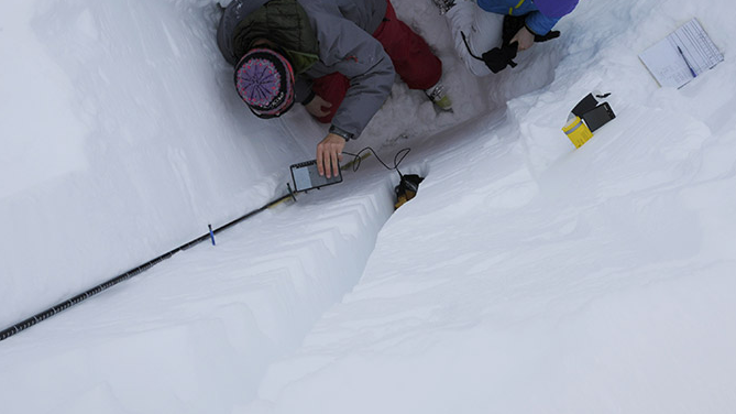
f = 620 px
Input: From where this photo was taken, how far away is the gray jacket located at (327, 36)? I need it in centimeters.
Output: Approximately 211 cm
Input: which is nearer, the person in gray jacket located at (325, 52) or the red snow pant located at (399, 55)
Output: The person in gray jacket
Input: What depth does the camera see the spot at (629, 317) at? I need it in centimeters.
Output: Approximately 102 cm
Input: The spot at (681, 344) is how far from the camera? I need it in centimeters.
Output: Approximately 100 cm
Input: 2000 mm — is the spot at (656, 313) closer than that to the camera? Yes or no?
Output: Yes
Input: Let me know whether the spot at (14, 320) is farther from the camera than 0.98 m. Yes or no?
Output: Yes
